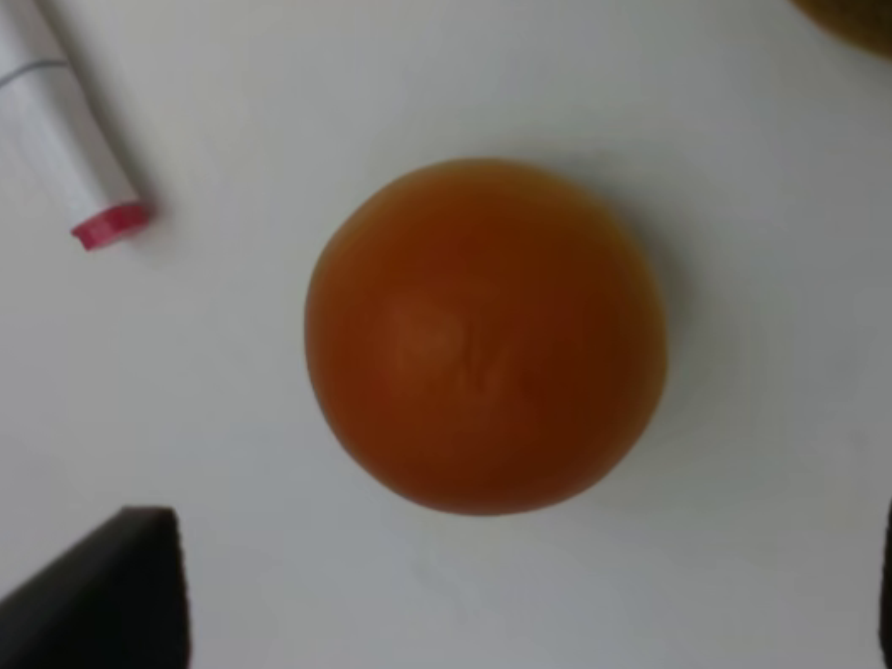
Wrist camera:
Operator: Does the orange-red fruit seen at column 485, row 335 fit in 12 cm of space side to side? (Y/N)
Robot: Y
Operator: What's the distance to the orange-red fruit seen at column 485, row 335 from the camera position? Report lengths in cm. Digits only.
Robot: 16.0
